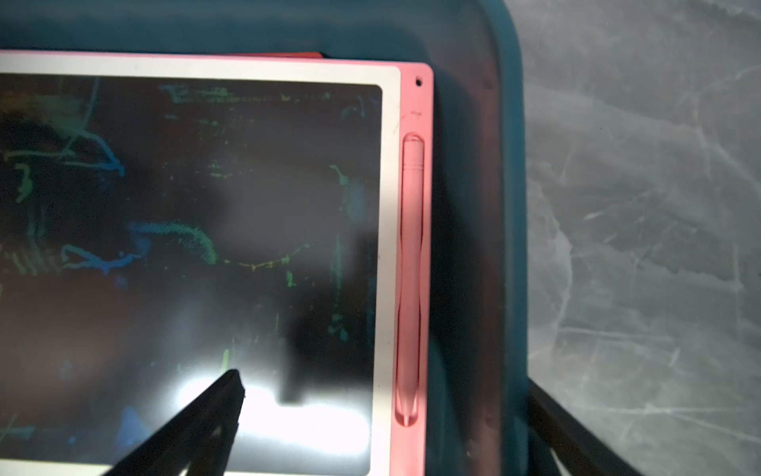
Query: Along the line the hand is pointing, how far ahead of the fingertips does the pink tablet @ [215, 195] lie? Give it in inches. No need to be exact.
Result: The pink tablet @ [215, 195] is 2 in ahead.
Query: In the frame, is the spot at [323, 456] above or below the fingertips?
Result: The spot at [323, 456] appears below the fingertips in the frame.
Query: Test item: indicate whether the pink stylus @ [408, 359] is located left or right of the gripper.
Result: Right.
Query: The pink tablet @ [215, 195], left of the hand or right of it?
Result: Left.
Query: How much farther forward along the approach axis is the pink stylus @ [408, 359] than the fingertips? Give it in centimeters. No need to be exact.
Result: About 2 cm along the axis.
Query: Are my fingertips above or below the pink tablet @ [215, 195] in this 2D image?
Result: In the 2D image, the fingertips are below the pink tablet @ [215, 195].
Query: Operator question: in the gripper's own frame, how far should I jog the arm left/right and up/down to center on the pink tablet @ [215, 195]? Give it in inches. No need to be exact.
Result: You'd move 3 in to the left and 2 in up.
